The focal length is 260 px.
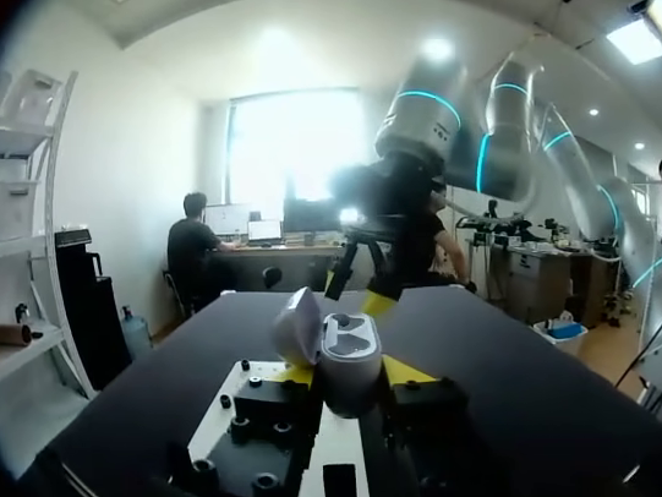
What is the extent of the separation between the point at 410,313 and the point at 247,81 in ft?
9.735

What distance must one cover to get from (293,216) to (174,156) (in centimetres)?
150.3

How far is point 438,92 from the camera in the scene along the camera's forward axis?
255mm

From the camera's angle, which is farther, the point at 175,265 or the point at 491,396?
the point at 175,265

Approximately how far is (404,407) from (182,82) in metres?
3.224

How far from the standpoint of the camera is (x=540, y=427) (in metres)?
0.138

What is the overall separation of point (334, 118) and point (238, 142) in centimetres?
120.8

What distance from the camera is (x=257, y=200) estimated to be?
2.908m

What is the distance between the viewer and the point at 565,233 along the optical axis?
1904mm

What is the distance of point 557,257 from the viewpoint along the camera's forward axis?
1.218 m

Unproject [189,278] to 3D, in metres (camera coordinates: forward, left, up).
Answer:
(1.792, 1.115, -0.221)

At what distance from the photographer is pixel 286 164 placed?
280.2 cm

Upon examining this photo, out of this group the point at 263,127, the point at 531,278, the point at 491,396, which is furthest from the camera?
the point at 263,127

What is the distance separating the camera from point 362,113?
2677mm

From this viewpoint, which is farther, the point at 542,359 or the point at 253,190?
the point at 253,190

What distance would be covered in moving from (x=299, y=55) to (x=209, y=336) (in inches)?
102.00

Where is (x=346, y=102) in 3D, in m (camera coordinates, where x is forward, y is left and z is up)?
(2.672, -0.159, 1.717)

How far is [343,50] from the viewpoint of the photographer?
193.7 centimetres

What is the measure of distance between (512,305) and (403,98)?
1962 millimetres

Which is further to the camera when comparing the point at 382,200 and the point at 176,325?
the point at 176,325

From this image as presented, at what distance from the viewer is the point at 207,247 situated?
1938 mm

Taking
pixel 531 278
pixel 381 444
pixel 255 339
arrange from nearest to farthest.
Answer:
pixel 381 444
pixel 255 339
pixel 531 278

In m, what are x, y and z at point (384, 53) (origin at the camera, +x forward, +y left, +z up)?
(1.934, -0.477, 1.907)
